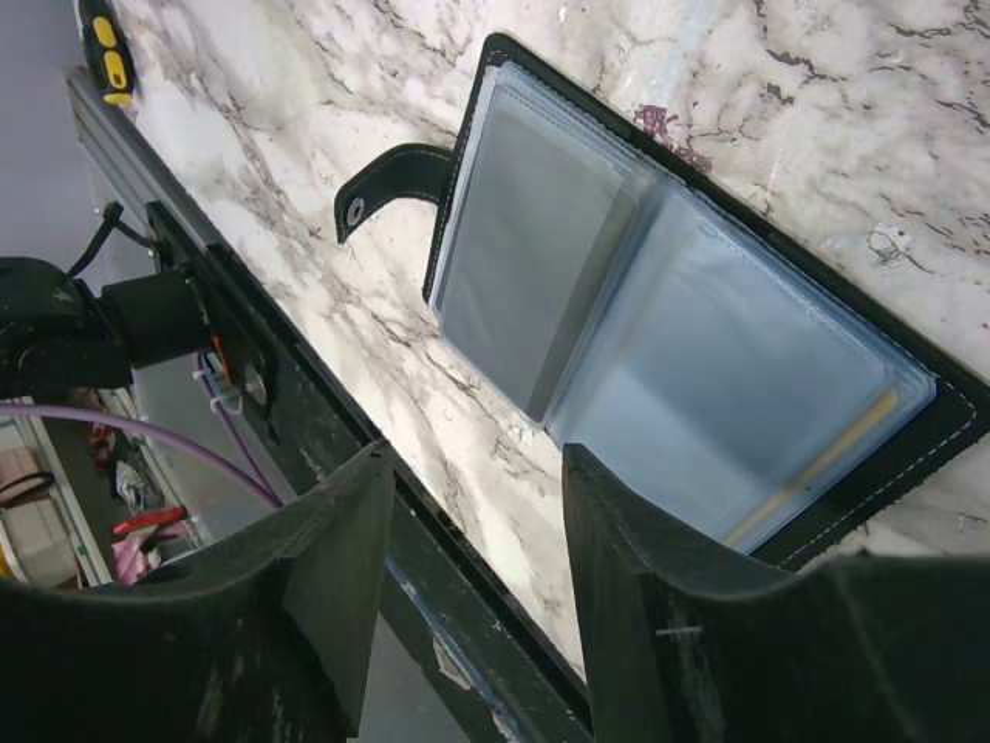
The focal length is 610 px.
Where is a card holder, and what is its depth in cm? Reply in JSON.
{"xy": [658, 325], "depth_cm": 15.7}
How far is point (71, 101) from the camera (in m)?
0.566
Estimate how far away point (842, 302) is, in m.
0.128
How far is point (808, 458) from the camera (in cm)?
13.8
